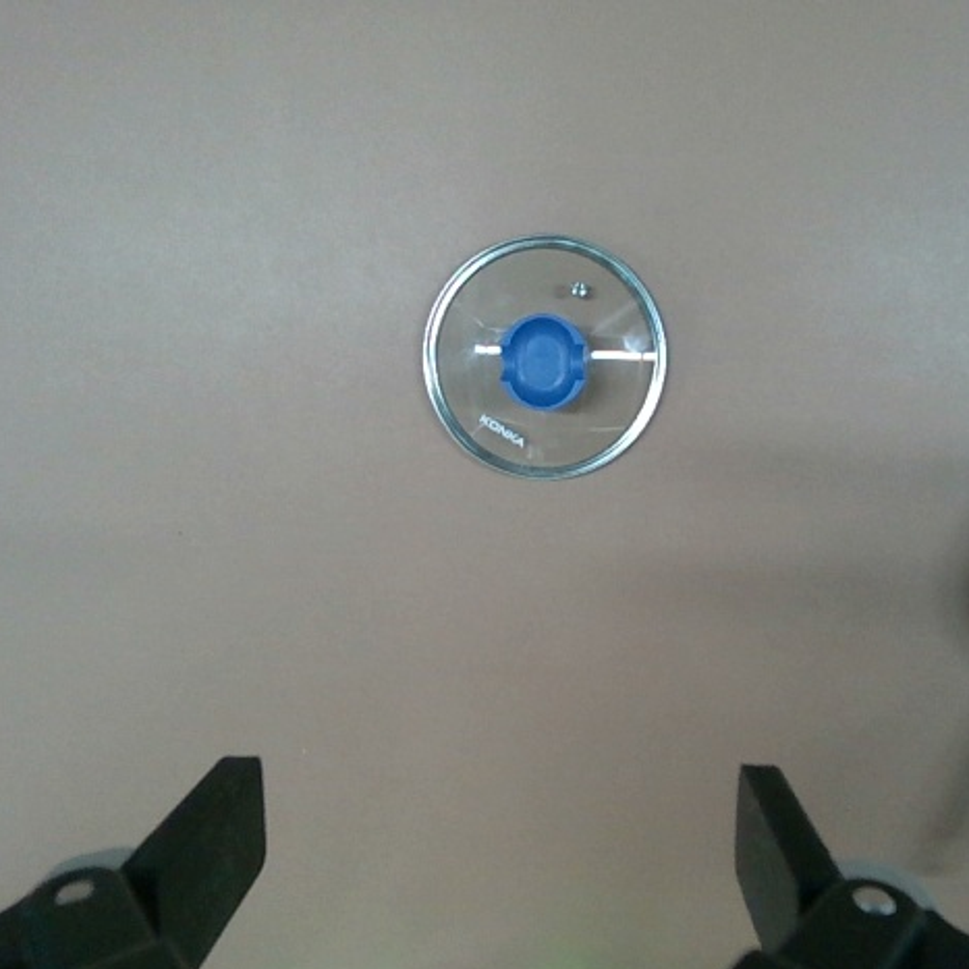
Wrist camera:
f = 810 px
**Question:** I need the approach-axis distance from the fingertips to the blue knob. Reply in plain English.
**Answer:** Roughly 36.8 cm.

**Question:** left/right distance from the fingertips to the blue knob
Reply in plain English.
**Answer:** About 0.3 cm right.

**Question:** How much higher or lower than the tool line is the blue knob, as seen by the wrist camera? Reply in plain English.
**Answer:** About 13.1 cm up.

